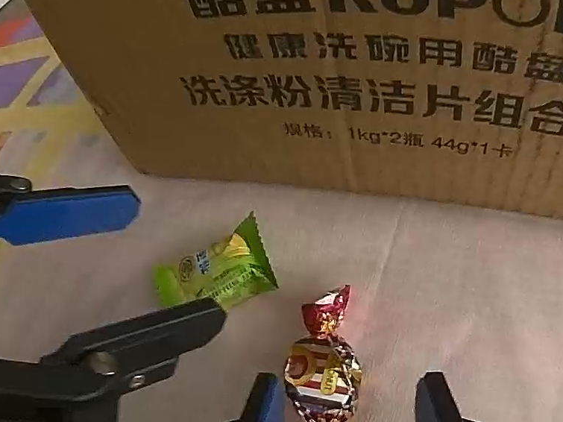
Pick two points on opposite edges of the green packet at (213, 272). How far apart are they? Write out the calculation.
Actual size ≈ 2.2 cm
Edge pixels: (204, 249), (229, 308)
Apparent size = √((229 - 204)² + (308 - 249)²) = 64 px
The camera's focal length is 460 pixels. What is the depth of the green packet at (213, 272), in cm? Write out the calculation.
Distance from the camera = focal length · actual size / apparent size = 460 · 2.2 / 64 = 15.8 cm
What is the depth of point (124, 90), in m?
0.14
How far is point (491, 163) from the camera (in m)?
0.14
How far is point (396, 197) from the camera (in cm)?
16.7
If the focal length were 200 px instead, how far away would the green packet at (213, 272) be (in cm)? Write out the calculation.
Distance from the camera = focal length · actual size / apparent size = 200 · 2.2 / 64 = 6.9 cm
